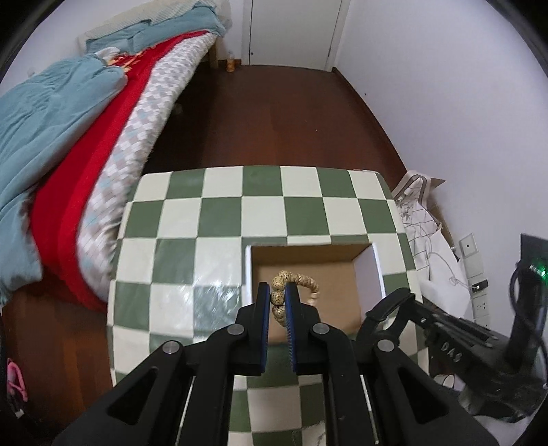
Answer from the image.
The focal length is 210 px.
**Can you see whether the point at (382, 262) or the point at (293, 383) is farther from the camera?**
The point at (382, 262).

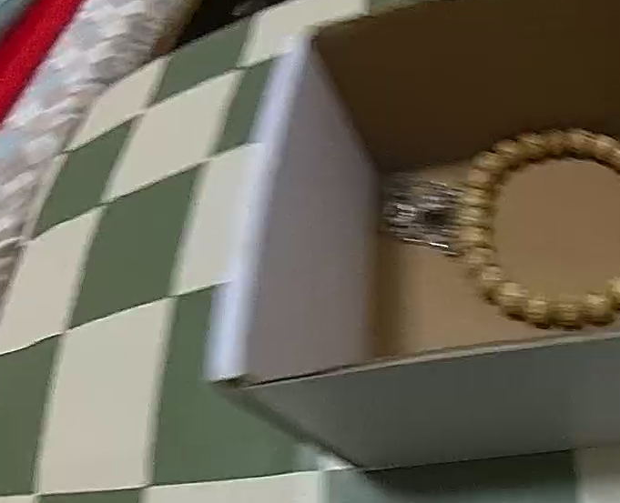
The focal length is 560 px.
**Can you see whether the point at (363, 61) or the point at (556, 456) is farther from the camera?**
The point at (363, 61).

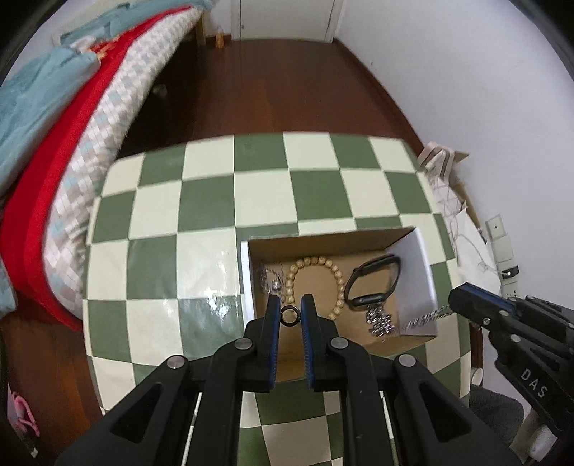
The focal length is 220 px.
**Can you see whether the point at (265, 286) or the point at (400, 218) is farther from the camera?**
The point at (400, 218).

